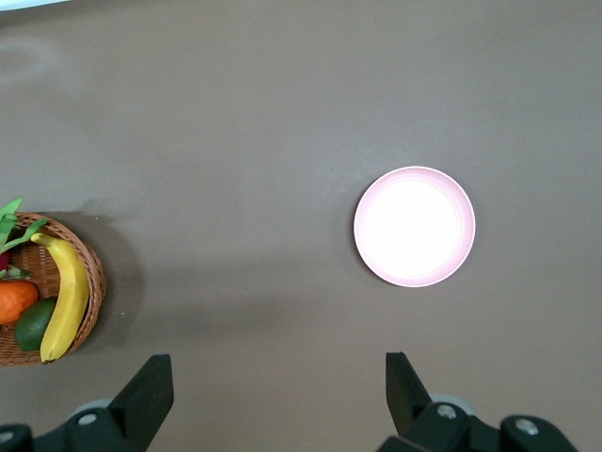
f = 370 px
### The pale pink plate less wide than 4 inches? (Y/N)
N

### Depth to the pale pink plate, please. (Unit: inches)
24 inches

